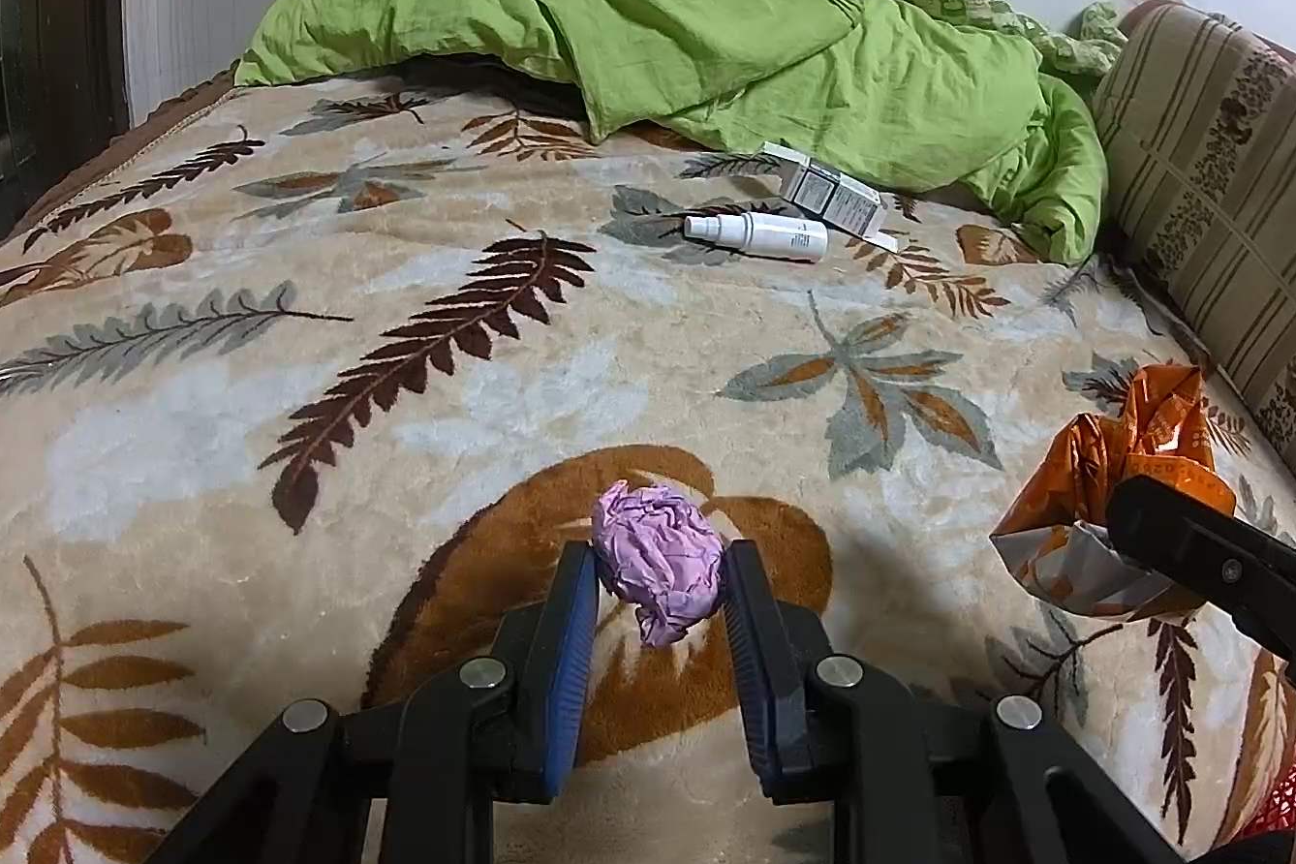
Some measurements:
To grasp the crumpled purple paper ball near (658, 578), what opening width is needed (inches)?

1.0in

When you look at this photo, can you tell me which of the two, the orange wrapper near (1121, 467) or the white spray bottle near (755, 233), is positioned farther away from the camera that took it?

the white spray bottle

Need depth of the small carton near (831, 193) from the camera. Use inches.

17.8in

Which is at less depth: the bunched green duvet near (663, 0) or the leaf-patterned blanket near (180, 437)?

the leaf-patterned blanket

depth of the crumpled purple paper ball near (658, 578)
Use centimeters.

11.0cm

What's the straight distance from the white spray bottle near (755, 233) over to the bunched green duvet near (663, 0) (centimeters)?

27.7cm

